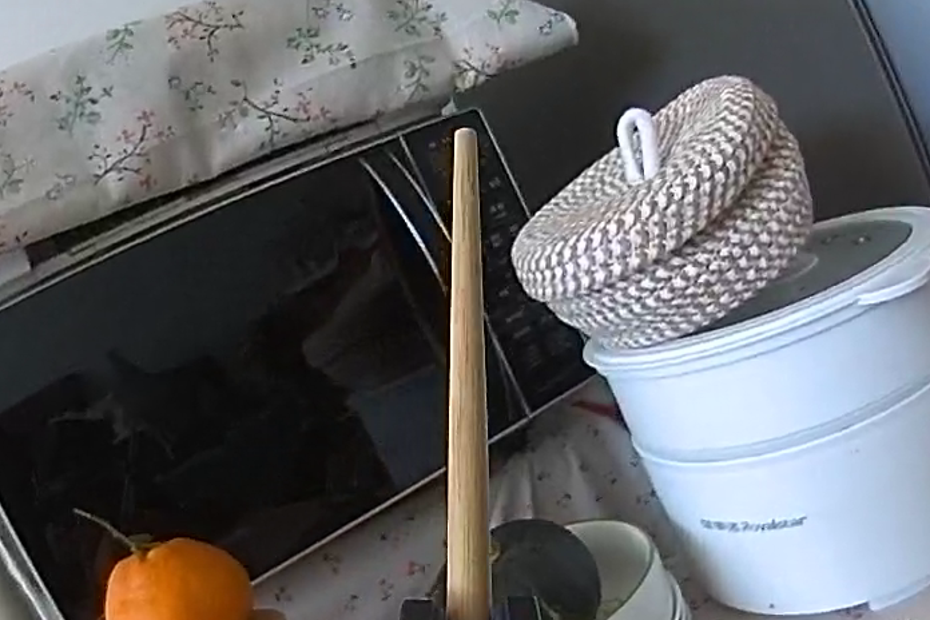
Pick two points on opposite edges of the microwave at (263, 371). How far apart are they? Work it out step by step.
Actual size ≈ 26.2 cm
Opposite edges: (162, 199), (354, 524)
Size in the image = √((354 − 162)² + (524 − 199)²) = 377 px
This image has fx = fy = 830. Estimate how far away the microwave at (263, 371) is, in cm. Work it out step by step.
Distance from the camera = focal length × actual size ÷ size in the image = 830 × 26.2 ÷ 377 = 57.7 cm
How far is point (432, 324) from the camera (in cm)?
61.0
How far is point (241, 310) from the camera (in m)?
0.538
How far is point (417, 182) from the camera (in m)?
0.591
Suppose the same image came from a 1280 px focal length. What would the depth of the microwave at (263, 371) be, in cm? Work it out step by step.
Distance from the camera = focal length × actual size ÷ size in the image = 1280 × 26.2 ÷ 377 = 89.0 cm
